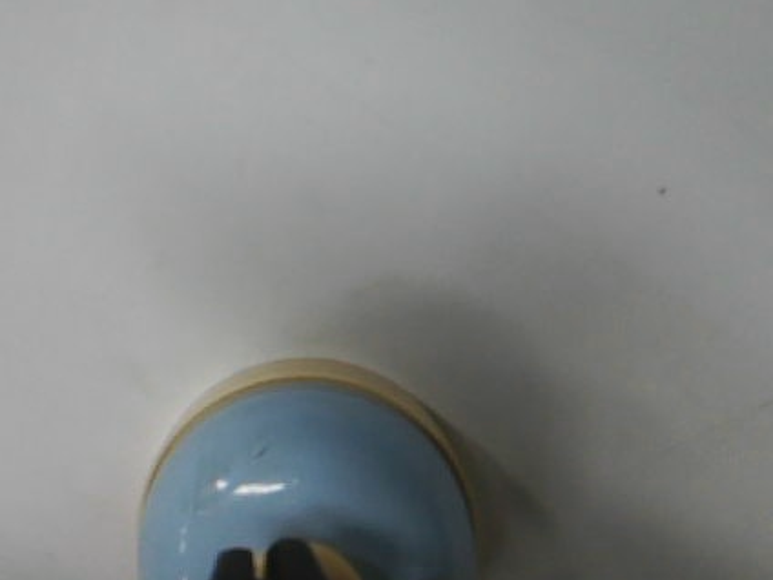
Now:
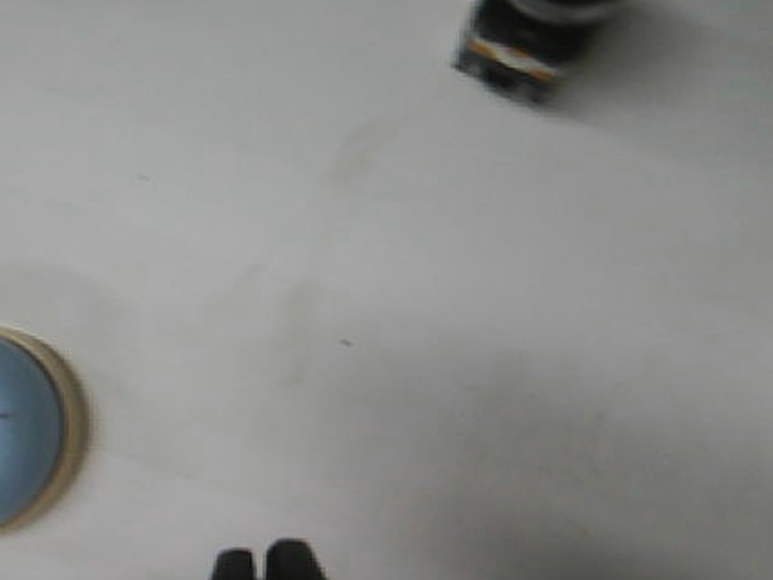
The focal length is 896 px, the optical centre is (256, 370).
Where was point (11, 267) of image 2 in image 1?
[418, 280]
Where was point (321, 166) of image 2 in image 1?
out of view
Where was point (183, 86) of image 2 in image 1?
out of view
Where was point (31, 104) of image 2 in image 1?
[522, 19]
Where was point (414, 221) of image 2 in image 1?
out of view
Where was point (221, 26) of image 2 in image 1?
out of view
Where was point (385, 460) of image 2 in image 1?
out of view
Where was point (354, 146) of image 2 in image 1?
out of view
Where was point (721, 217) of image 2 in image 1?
out of view
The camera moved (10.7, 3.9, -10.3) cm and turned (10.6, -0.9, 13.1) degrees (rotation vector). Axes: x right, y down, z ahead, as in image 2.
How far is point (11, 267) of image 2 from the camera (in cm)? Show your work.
In image 1: (418, 280)
Lens distortion: small
With the camera's turn undone = (418, 280) rotated by (-10.6, 0.9, -13.1) degrees = (426, 409)
Shift in x = 426 - 11 = 415 px
Pixels from centre = 426 - 256 = 170 px
Depth = (focal length × move right - pixels from centre × move ahead) / shift = (896 × 10.7 - 170 × (-10.3)) / 415 = (9587.2 - (-1751)) / 415 = 11338.2 / 415 = 27.3 cm
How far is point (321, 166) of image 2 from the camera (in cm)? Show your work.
In image 1: out of view, so can't triangulate
Estimated depth ≈ 26.8 cm
